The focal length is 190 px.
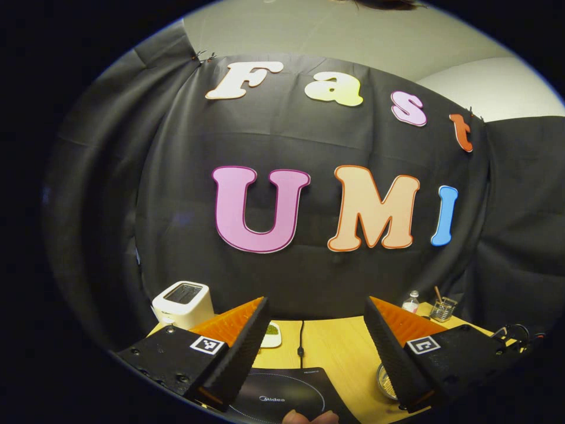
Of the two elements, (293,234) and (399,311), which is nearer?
(399,311)

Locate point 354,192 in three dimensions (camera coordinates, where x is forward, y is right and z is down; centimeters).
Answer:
(55.5, 22.4, -7.2)

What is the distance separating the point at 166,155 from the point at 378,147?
76.7cm

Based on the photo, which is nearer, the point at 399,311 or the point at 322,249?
the point at 399,311

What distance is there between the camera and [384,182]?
1.851 ft

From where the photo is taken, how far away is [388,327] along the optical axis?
0.078m

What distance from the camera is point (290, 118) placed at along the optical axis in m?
0.567

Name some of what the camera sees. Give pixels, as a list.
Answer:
- induction cooktop (288, 398)

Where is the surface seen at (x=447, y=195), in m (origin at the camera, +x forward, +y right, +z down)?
(0.565, 0.688, -0.087)

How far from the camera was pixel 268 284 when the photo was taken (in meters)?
0.590

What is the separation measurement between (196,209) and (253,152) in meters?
0.280

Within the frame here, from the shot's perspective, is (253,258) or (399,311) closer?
(399,311)

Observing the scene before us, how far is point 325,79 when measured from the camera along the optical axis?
57.0 cm

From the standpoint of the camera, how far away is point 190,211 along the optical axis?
0.579 meters

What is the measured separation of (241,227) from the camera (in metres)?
0.578

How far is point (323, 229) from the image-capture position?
1.888 feet

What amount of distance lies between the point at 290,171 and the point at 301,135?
148 mm

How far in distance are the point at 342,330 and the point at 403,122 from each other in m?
0.926
